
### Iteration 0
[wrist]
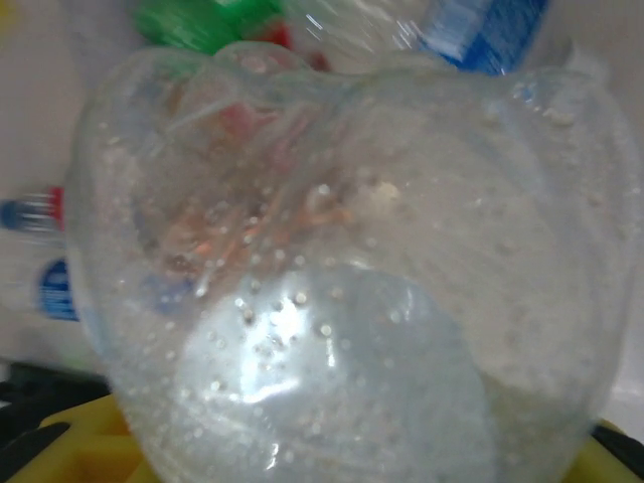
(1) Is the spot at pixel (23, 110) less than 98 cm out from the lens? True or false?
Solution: True
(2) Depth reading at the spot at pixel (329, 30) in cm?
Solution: 19.4
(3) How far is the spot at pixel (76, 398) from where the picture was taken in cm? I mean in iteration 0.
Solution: 38.4

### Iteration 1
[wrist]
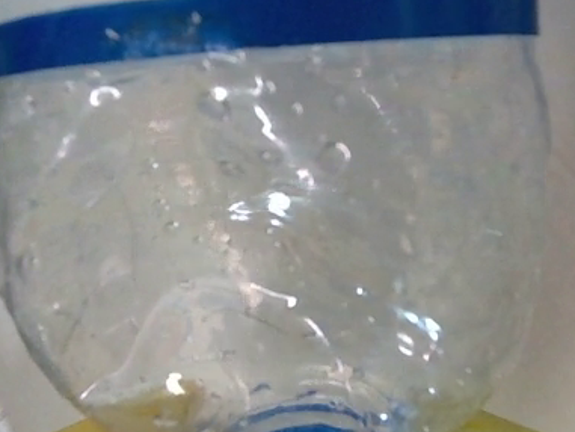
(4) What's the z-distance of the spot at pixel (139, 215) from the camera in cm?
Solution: 6.0
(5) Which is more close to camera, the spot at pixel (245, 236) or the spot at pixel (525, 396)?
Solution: spot at pixel (245, 236)

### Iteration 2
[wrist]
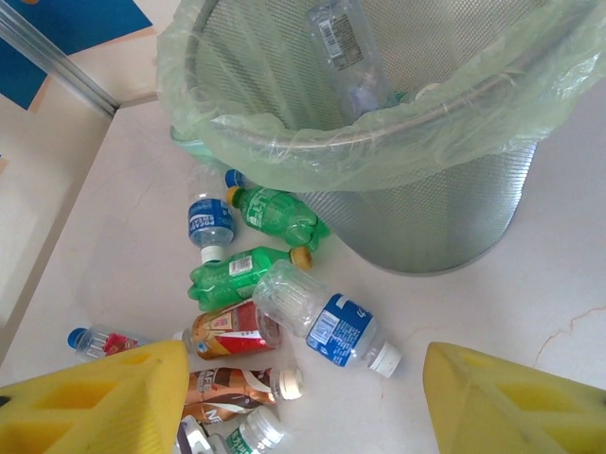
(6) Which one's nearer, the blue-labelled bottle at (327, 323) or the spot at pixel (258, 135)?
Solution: spot at pixel (258, 135)

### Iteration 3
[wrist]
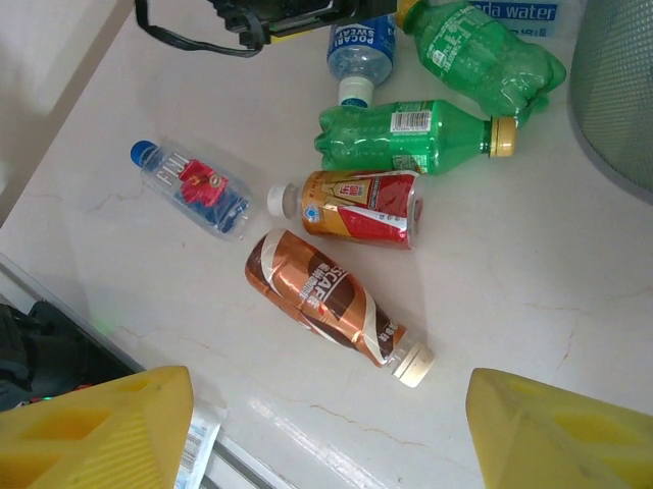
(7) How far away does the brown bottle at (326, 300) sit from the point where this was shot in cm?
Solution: 30.2
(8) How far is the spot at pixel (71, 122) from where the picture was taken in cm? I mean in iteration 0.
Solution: 36.7
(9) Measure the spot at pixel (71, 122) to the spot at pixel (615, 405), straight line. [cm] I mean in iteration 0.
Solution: 47.0
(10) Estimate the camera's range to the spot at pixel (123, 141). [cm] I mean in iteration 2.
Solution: 78.8
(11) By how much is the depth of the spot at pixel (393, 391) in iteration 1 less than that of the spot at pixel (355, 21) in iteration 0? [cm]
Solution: 12.3
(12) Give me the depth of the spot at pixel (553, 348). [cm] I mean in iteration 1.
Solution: 10.8
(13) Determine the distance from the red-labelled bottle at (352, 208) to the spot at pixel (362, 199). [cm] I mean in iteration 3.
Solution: 1.1
